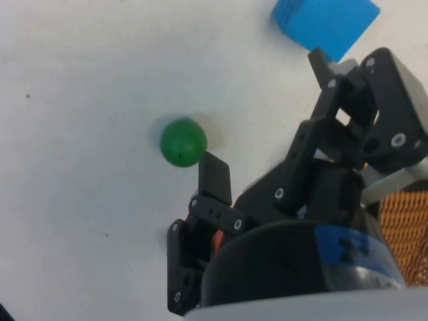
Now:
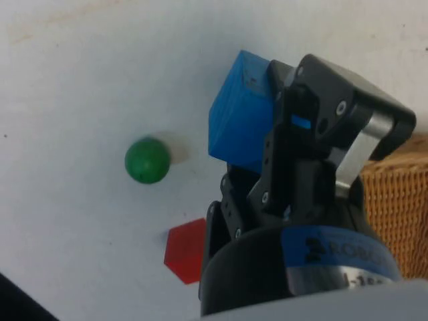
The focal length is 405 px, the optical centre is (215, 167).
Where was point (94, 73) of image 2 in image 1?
[148, 42]
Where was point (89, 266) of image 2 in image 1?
[74, 259]
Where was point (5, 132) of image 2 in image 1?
[28, 91]
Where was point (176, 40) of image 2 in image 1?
[244, 20]
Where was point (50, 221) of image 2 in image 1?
[46, 203]
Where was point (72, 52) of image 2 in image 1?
[132, 15]
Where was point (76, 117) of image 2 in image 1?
[114, 87]
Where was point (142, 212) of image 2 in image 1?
[152, 202]
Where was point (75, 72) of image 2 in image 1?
[129, 38]
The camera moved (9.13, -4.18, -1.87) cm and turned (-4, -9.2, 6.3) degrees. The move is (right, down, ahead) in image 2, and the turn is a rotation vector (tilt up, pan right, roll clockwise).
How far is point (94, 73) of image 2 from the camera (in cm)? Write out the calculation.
In image 1: (148, 42)
Lens distortion: small
Without the rotation = (148, 42) rotated by (4, 9.2, -6.3) degrees = (198, 17)
Parallax in x = 198 − 94 = 104 px
Pixels from centre = 198 − 215 = -17 px
Depth = (focal length × move right − pixels from centre × move ahead) / parallax = (405 × 9.13 − (-17) × (-1.87)) / 104 = (3697.65 − 31.79) / 104 = 3665.86 / 104 = 35.2 cm
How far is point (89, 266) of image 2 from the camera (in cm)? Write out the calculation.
In image 1: (74, 259)
Lens distortion: small
Without the rotation = (74, 259) rotated by (4, 9.2, -6.3) degrees = (154, 237)
Parallax in x = 154 − 89 = 65 px
Pixels from centre = 154 − 215 = -61 px
Depth = (focal length × move right − pixels from centre × move ahead) / parallax = (405 × 9.13 − (-61) × (-1.87)) / 65 = (3697.65 − 114.07) / 65 = 3583.58 / 65 = 55.1 cm
